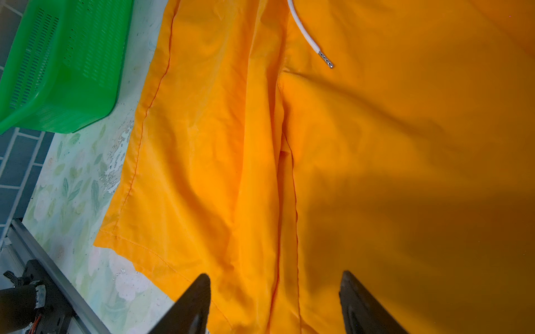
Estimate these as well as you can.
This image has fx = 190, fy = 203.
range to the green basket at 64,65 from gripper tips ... 43.1cm
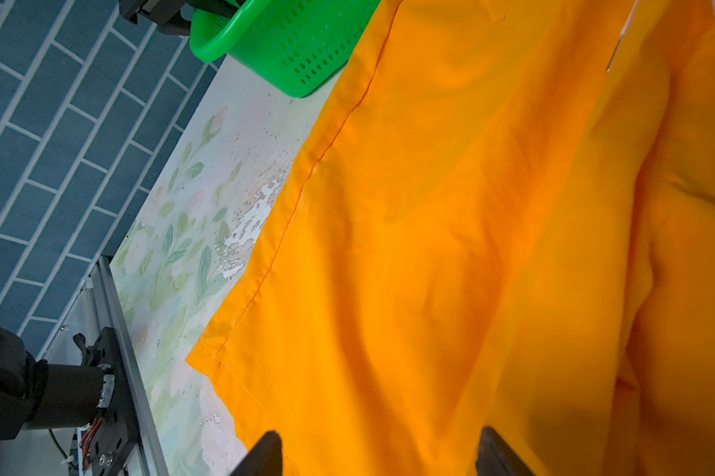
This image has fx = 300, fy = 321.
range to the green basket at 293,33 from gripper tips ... 31.0cm
